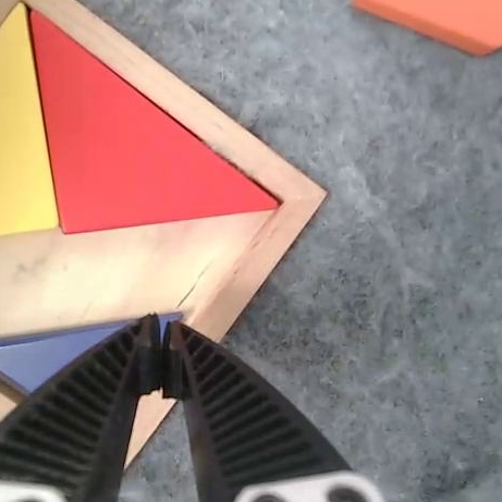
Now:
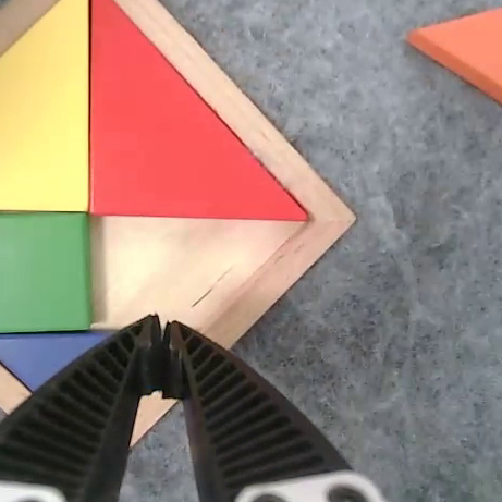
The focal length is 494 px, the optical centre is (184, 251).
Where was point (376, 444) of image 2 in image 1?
[387, 417]
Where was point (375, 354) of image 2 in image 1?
[371, 326]
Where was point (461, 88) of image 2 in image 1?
[418, 42]
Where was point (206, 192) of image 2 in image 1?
[170, 191]
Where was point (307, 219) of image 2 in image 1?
[277, 204]
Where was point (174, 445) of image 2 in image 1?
[182, 445]
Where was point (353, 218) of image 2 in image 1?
[324, 193]
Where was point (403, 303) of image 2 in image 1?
[391, 270]
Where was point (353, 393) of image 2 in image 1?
[355, 368]
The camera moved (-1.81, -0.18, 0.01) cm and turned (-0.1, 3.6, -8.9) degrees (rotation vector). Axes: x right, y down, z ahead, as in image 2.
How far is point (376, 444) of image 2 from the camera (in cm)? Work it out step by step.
In image 1: (387, 417)
Lens distortion: small
With the camera's turn undone = (387, 417) rotated by (0.1, -3.6, 8.9) degrees = (324, 439)
Disparity in x = 324 − 376 = -52 px
Pixels from centre = 324 − 184 = 140 px
Depth = (focal length × move right − pixels from centre × move ahead) ÷ disparity = (494 × (-1.81) − 140 × 0.01) ÷ (-52) = (-894.14 − 1.4) ÷ (-52) = -895.54 ÷ (-52) = 17.2 cm
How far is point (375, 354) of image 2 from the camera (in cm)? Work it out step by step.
In image 1: (371, 326)
Lens distortion: small
With the camera's turn undone = (371, 326) rotated by (0.1, -3.6, 8.9) degrees = (323, 349)
Disparity in x = 323 − 375 = -52 px
Pixels from centre = 323 − 184 = 139 px
Depth = (focal length × move right − pixels from centre × move ahead) ÷ disparity = (494 × (-1.81) − 139 × 0.01) ÷ (-52) = (-894.14 − 1.39) ÷ (-52) = -895.53 ÷ (-52) = 17.2 cm
